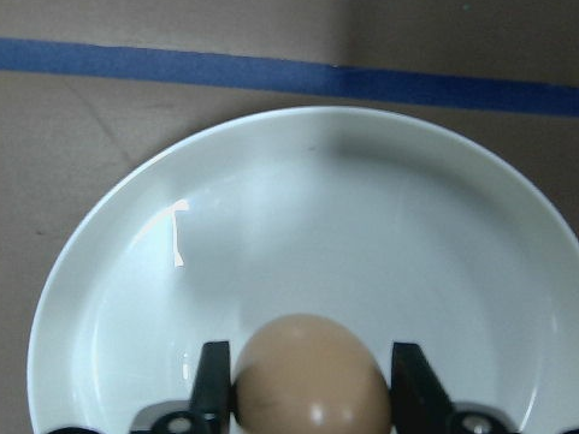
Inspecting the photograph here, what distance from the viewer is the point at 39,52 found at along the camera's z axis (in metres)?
0.165

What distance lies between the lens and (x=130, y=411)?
0.427 feet

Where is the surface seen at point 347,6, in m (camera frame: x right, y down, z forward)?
(0.017, -0.064, 0.167)

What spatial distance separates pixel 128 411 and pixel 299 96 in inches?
4.00

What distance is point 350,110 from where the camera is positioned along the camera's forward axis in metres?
0.159

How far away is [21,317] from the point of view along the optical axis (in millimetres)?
185

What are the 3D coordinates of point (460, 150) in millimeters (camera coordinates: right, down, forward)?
(49, -19, 164)

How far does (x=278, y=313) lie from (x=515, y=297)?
0.251ft

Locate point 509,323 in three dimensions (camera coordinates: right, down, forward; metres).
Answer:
(0.072, 0.035, 0.188)

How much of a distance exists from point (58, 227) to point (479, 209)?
0.440 feet

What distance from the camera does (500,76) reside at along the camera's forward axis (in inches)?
6.87

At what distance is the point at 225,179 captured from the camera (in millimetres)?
170

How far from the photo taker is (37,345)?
171 millimetres

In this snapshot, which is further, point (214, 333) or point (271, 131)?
point (214, 333)

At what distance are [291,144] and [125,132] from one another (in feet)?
0.174

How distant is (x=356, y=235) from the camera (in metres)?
0.179

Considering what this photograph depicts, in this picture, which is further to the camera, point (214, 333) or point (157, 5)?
point (214, 333)

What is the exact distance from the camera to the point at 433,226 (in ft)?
0.587

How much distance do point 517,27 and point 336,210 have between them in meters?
0.078

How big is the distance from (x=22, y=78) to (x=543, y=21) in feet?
0.526
